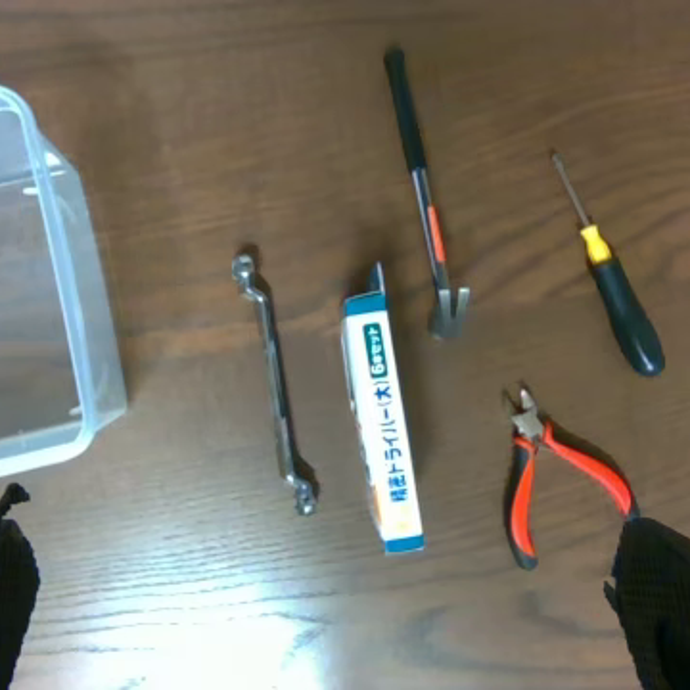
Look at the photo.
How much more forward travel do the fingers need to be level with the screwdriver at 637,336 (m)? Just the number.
0.274
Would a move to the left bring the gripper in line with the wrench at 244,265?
Yes.
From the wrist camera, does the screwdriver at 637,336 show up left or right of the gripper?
right
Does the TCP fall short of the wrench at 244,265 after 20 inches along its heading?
No.
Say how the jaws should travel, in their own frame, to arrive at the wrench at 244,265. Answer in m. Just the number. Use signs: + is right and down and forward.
[-0.048, 0.047, 0.302]
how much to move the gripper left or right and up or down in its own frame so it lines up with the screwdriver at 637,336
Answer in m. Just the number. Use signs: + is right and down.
[0.192, 0.082]
